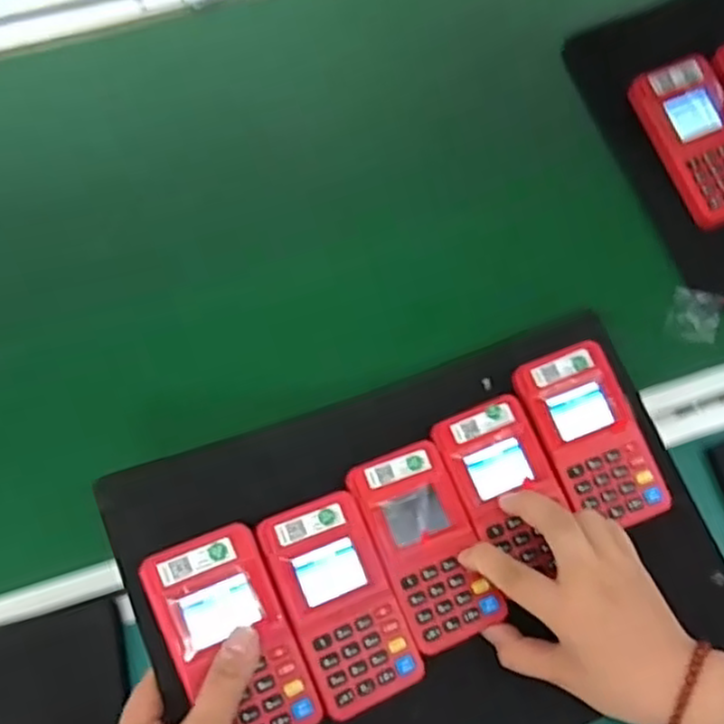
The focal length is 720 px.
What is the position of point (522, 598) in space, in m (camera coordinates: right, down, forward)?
(0.092, 0.136, 0.388)

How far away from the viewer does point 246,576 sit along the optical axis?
1.330 feet

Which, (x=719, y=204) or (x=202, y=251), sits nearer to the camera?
(x=719, y=204)

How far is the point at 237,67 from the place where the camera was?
60.2cm

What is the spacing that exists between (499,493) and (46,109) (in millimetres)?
435

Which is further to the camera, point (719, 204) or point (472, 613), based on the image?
point (719, 204)

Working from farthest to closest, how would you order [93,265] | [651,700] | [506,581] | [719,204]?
[93,265] > [719,204] > [506,581] > [651,700]

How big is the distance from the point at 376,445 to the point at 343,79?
318 mm

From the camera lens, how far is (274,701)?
0.389 meters

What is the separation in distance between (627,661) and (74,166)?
52.3 cm

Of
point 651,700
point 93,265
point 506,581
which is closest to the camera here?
point 651,700

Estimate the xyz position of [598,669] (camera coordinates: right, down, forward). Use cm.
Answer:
(12.9, 16.8, 36.2)

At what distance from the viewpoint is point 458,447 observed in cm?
45.0

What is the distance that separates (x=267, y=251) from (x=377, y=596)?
1.075 feet

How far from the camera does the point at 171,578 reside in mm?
396

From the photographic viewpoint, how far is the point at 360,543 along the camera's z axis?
0.427m

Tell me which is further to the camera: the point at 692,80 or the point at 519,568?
the point at 692,80

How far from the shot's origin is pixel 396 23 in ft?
2.067

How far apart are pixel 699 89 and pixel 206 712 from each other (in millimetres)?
525

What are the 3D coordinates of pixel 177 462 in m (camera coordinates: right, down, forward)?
(-0.109, 0.064, 0.449)

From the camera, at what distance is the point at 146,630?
391 millimetres

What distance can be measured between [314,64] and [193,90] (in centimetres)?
9.7

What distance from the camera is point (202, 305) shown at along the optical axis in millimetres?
613
